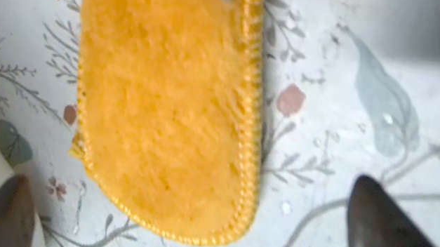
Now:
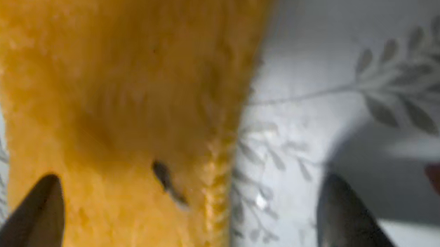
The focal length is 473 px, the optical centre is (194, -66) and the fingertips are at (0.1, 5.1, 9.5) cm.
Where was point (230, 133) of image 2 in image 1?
out of view
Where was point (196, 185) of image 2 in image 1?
out of view
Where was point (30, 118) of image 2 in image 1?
out of view
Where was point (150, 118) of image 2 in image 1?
out of view
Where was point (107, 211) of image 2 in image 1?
[162, 21]
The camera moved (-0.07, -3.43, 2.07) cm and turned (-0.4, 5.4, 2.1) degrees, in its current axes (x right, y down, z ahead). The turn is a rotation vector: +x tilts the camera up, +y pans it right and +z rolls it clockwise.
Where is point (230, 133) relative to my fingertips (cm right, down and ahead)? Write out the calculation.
Match in image 1: out of view, so can't triangulate
Estimated depth ≈ 9.6 cm
Right of the camera ≈ 0.7 cm
Down from the camera ≈ 3.8 cm
Offset = (right, down, depth) - fingertips = (0.7, 3.8, 9.6) - (0.1, 5.1, 9.5) = (0.6, -1.3, 0.1) cm
Is that point where the fingertips would close? maybe
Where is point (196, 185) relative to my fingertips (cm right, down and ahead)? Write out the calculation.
Match in image 1: out of view, so can't triangulate
Estimated depth ≈ 10.0 cm
Right of the camera ≈ 0.0 cm
Down from the camera ≈ 4.9 cm
Offset = (right, down, depth) - fingertips = (0.0, 4.9, 10.0) - (0.1, 5.1, 9.5) = (-0.1, -0.2, 0.5) cm
Is that point where the fingertips would close? yes
